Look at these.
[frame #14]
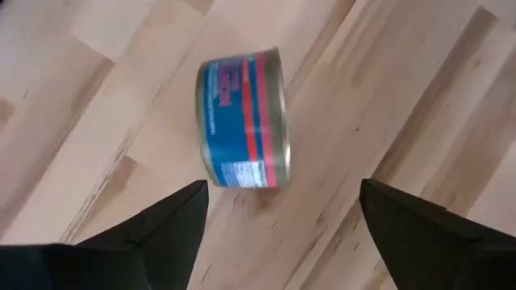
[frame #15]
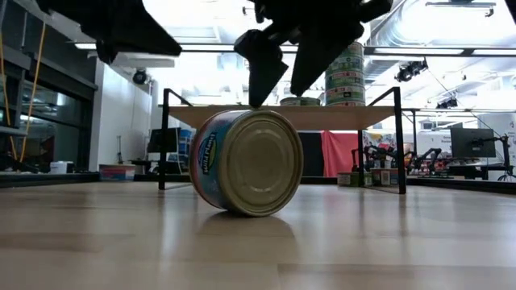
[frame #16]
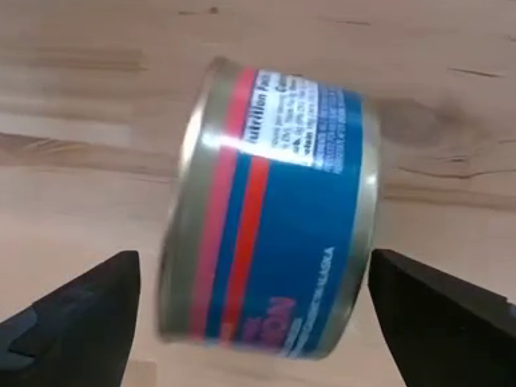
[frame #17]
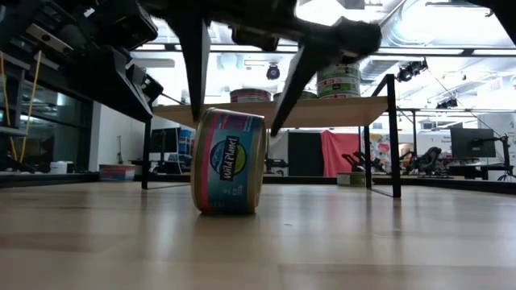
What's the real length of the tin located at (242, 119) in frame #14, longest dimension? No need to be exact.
7 centimeters
